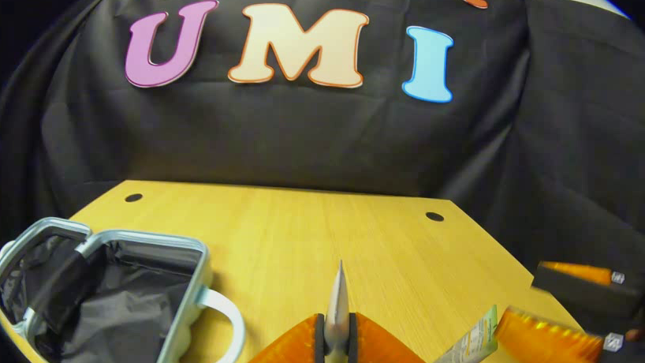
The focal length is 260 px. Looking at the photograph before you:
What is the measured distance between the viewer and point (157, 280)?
28.8 centimetres

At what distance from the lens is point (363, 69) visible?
2.038ft

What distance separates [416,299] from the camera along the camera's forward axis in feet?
1.14

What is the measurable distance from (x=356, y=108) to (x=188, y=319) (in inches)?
25.57

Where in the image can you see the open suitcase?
[106, 320]

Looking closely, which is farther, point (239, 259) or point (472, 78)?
point (472, 78)

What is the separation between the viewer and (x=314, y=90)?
2.058ft

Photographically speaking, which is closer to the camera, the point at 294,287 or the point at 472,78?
the point at 294,287

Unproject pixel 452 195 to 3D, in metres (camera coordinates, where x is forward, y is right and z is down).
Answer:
(0.804, 0.458, 0.044)

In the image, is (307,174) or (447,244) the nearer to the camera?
(447,244)

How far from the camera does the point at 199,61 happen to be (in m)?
0.54

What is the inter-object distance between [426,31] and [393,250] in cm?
70.9

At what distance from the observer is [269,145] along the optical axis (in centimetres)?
67.5

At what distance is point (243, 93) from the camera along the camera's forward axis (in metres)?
0.60

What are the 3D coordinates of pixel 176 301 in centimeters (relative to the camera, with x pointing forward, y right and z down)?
(25.8, -20.0, 16.9)

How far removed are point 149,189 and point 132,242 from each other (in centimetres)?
38.5

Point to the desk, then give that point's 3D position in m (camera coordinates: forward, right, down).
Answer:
[279,241], at (0.476, -0.086, 0.132)

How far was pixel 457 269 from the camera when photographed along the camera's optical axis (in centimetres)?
43.4

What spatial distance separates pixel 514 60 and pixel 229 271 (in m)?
1.14
